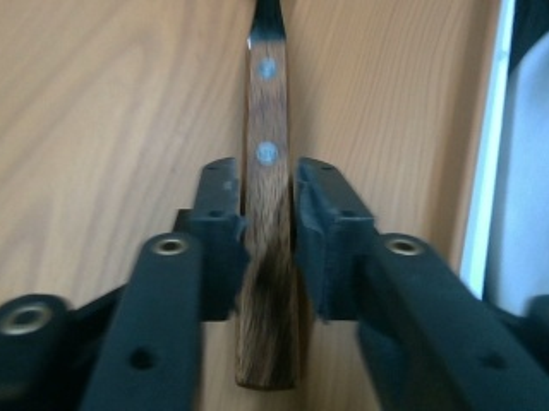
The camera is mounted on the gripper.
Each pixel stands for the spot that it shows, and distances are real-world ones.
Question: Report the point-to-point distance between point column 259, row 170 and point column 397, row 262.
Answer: 4.8 centimetres.

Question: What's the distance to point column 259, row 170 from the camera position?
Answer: 10.6 centimetres.

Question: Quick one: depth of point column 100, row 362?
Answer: 4.9 centimetres.

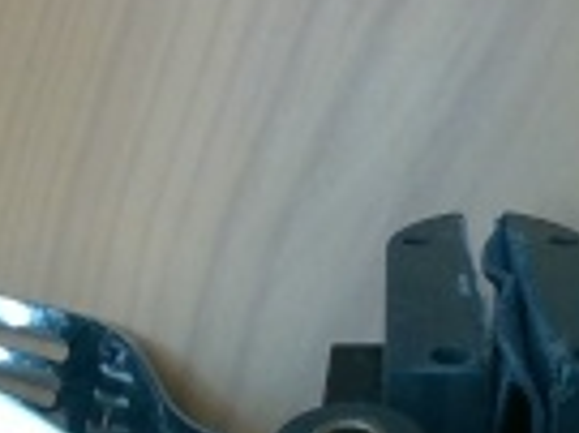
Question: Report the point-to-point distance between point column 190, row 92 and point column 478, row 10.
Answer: 4.2 centimetres.

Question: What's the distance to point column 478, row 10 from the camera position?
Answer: 12.1 centimetres.

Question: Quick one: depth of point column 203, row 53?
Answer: 13.8 centimetres.

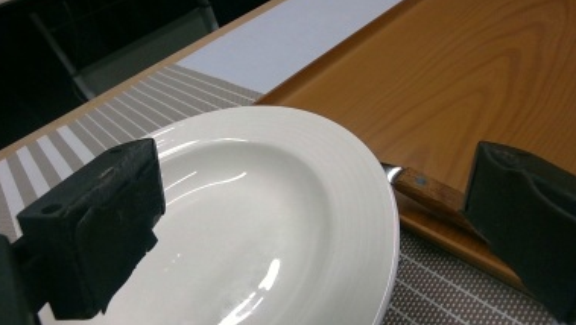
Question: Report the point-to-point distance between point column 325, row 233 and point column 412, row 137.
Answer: 10.0 centimetres.

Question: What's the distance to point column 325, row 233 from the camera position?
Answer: 15.8 centimetres.

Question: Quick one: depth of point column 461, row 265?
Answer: 15.1 centimetres.

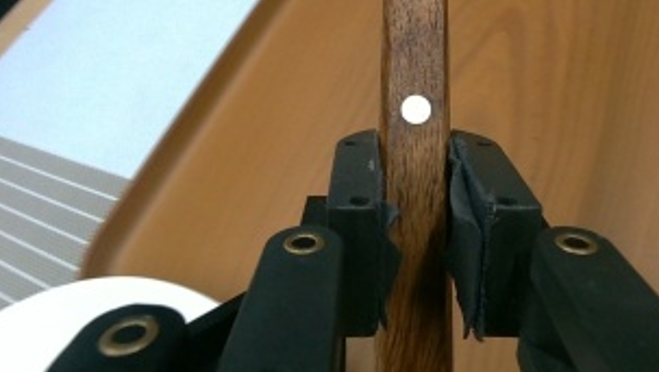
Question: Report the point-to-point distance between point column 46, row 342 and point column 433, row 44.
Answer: 17.2 centimetres.

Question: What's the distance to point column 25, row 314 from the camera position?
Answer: 18.8 centimetres.

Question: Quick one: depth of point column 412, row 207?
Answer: 9.9 centimetres.

